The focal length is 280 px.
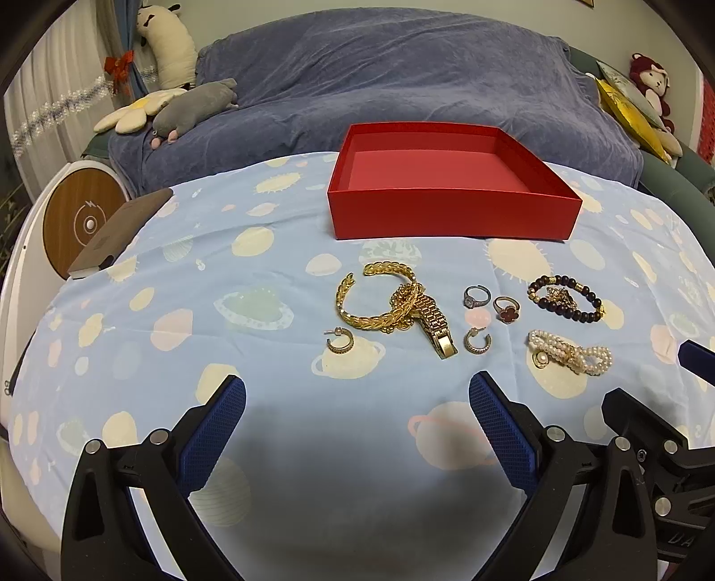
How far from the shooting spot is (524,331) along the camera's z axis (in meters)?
0.170

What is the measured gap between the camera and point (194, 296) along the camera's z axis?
218mm

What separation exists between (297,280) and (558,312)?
0.688ft

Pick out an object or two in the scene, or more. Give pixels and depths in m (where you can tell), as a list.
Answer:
- pearl bracelet [569,355]
- blue-grey cover [402,80]: 0.849 m
- silver ring [474,297]
- dark bead bracelet [564,300]
- empty red box [451,214]: 0.219 m
- gold watch band [393,304]

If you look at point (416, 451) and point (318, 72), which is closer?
point (416, 451)

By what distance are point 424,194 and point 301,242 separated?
11.9cm

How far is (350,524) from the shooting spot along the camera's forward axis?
105 mm

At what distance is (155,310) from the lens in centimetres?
21.2

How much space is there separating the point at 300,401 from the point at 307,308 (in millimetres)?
71

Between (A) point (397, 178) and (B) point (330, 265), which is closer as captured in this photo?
(B) point (330, 265)

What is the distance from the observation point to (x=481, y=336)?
0.171m

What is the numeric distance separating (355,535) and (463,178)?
371 millimetres

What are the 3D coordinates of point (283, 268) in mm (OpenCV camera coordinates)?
(-64, -27, 229)

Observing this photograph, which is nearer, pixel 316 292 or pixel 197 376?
pixel 197 376

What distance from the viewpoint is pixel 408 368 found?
16.2 cm

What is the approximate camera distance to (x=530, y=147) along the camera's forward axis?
2.197 feet

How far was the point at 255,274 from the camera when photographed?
0.749 ft

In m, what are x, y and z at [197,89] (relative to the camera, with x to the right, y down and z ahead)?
(-0.704, -0.919, 0.780)
